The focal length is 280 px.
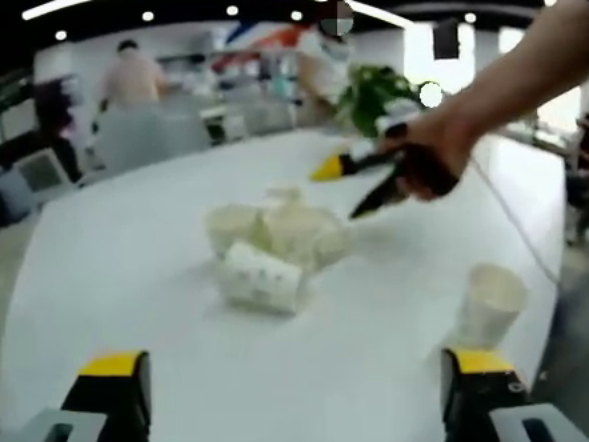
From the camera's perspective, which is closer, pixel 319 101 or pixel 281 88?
pixel 319 101

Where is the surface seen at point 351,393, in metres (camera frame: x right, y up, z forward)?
(0.053, -0.157, 0.222)

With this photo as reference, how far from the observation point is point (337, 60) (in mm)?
1371

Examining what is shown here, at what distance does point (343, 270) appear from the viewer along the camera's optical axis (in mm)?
389

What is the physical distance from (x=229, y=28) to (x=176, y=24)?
102.3 centimetres

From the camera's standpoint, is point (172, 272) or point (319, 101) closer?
point (172, 272)

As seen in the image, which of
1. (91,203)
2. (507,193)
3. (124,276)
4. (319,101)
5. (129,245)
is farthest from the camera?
(319,101)

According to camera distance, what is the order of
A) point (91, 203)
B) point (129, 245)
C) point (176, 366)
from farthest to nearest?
point (91, 203)
point (129, 245)
point (176, 366)

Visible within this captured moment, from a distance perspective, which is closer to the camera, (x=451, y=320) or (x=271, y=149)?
(x=451, y=320)

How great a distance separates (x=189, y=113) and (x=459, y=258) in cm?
110.0

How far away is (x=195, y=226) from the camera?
52.3cm

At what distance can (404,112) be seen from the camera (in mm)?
381

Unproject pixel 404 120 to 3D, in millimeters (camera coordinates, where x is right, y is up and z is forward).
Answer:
(161, 148, 376)

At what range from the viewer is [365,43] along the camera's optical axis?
540.7 centimetres

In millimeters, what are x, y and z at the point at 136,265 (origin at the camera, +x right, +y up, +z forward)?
(-260, -72, 413)

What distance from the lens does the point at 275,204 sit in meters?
0.391

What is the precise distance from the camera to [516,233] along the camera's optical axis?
448 millimetres

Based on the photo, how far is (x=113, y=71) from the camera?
181.1cm

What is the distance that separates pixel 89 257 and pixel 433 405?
0.578 meters

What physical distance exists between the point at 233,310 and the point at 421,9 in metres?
5.919

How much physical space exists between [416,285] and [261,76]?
16.487ft

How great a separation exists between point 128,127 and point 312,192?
0.799m

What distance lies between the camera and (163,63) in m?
3.983
